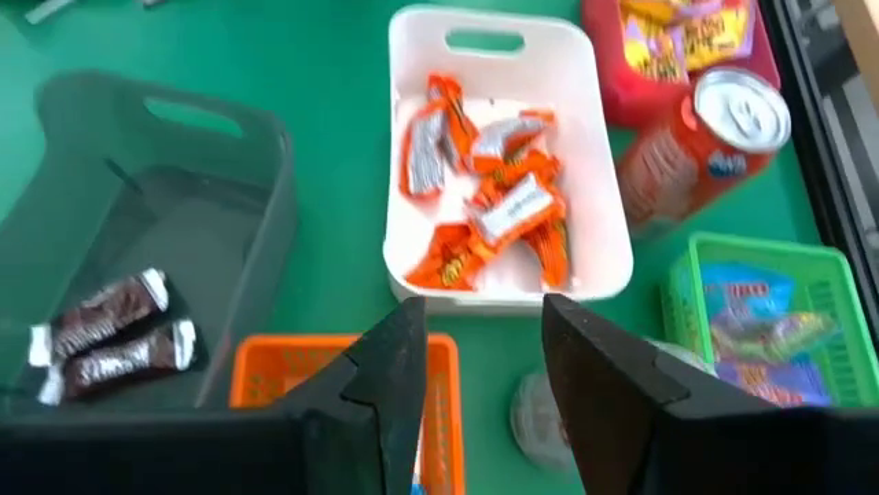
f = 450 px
how much further forward from the jaw tips to the white tray located at (541, 76)
I need it in inches.
10.4 in
Compute the depth of the orange tray located at (279, 359) in camera coordinates. I need it in inches.
9.5 in
left or right of the gripper, the orange tray located at (279, 359)?
Left
how far is the green tray located at (813, 266) in front of gripper along the direction its pointing
I need it in inches.
7.0 in
Camera view: the white tray located at (541, 76) left or right of the gripper?
Right
